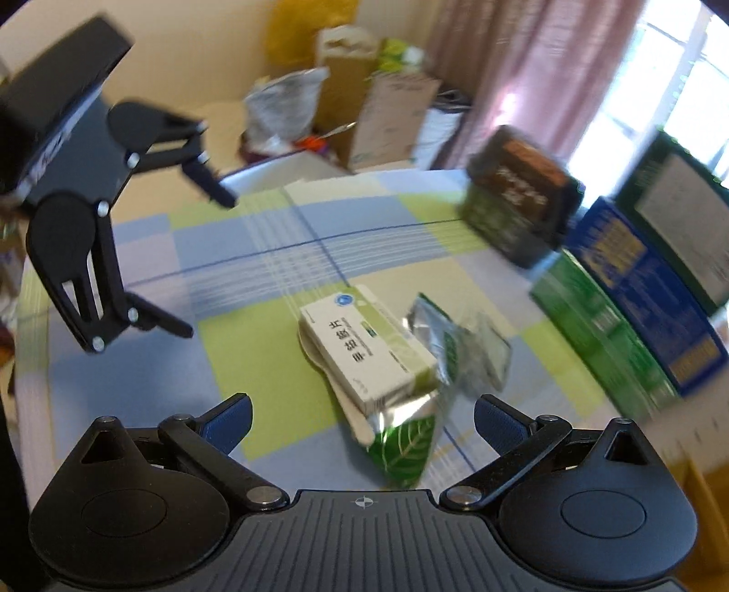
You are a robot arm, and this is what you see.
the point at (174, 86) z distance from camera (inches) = 42.7
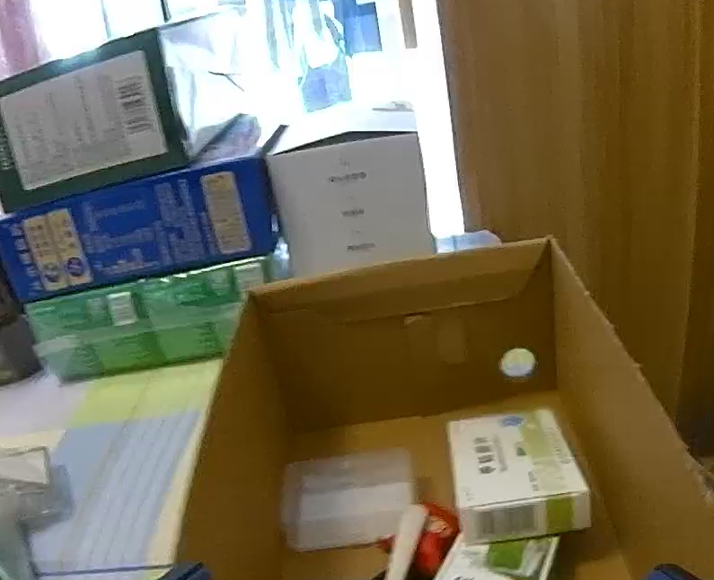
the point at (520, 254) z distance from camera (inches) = 16.8
